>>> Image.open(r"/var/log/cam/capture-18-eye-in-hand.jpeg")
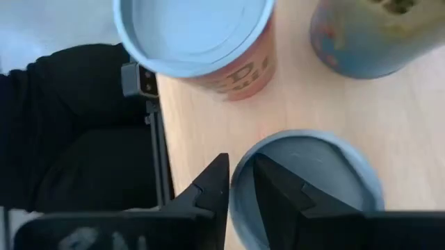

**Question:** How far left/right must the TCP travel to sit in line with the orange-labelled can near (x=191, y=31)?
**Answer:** Left 2.2 centimetres

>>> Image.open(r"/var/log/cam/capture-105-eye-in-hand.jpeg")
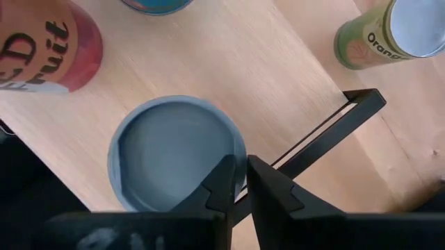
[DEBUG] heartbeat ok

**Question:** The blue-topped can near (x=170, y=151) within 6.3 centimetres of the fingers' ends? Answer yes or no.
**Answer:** Yes

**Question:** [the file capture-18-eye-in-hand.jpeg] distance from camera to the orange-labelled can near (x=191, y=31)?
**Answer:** 8.8 centimetres

